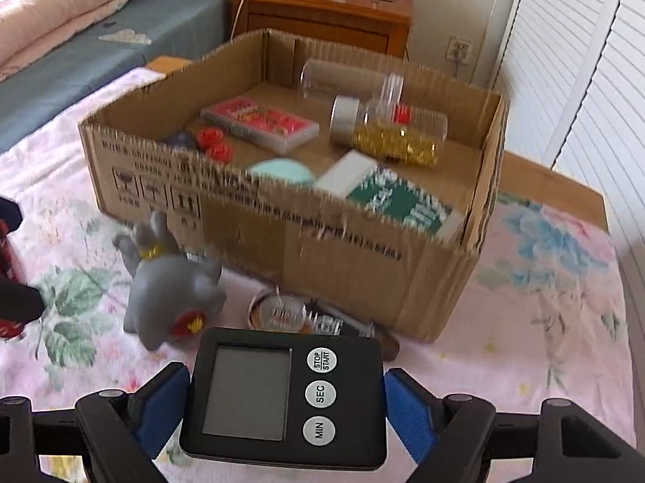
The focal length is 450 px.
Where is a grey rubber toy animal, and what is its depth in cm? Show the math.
Location: (170, 285)
Opposite edges: (130, 284), (221, 273)
Apparent size = √((221 - 130)² + (284 - 273)²) = 92 px
Real size ≈ 4.9 cm
Depth = focal length · real size / apparent size = 450 · 4.9 / 92 = 24.0 cm
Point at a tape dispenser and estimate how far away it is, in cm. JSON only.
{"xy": [303, 318], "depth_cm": 25.1}
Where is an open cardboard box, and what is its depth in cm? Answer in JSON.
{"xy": [303, 225], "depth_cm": 23.0}
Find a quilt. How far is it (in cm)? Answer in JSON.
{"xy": [1, 14], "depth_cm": 64.7}
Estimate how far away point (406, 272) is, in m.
0.220
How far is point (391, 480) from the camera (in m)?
0.199
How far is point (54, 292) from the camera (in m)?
0.264
